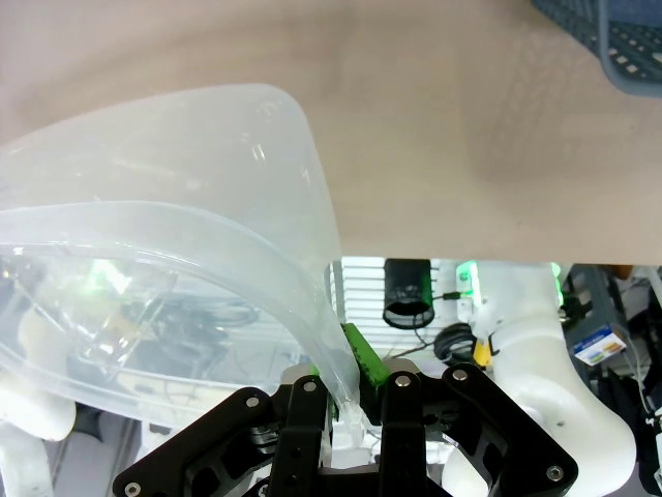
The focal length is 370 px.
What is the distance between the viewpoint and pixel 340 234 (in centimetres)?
38.4

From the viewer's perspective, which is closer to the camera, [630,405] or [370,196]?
[370,196]

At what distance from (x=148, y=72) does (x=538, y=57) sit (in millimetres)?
314

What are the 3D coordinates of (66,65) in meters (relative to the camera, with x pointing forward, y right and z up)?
(0.255, -0.247, 0.178)

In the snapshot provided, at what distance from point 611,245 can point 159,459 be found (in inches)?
18.15

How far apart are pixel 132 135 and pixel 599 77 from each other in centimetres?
41.4

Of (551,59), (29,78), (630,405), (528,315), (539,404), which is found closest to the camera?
(551,59)

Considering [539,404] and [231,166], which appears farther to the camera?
[539,404]

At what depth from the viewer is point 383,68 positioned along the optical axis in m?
0.26

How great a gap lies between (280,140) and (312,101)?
0.04 meters

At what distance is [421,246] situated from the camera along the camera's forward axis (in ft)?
1.26

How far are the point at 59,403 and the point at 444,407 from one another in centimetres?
64.2

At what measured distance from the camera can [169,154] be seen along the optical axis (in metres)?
0.32

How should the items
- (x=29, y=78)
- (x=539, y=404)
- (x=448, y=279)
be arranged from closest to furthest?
(x=29, y=78) → (x=539, y=404) → (x=448, y=279)

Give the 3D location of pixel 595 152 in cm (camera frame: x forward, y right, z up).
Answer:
(27.5, 24.1, 9.5)

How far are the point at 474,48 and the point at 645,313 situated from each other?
2.18 meters

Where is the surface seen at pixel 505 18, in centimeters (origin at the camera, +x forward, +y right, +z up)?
(21.0, 12.4, 17.0)

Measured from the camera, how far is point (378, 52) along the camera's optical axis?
0.24m

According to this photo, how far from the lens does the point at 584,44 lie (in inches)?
5.66

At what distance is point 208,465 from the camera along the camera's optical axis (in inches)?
3.39

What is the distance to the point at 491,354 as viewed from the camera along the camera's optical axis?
46.1cm

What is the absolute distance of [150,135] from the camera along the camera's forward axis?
1.007 feet

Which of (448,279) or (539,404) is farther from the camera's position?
(448,279)
